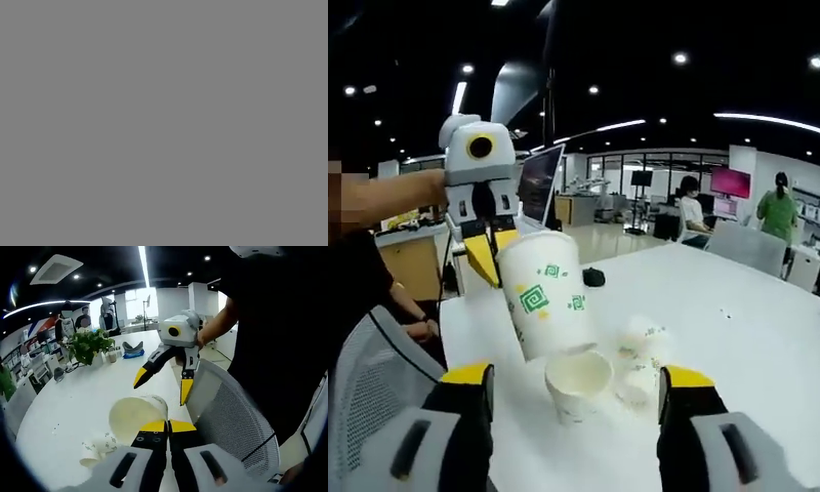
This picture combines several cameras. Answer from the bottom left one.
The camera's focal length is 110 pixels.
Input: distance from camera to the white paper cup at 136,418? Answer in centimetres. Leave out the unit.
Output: 10.3
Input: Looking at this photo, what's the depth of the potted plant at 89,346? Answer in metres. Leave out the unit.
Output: 0.589
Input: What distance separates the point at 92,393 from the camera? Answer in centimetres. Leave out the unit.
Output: 46.2
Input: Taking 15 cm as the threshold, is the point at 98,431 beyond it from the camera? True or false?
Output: True
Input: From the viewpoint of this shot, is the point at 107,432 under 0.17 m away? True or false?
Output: False
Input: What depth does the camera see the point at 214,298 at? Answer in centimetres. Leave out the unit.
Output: 418.0
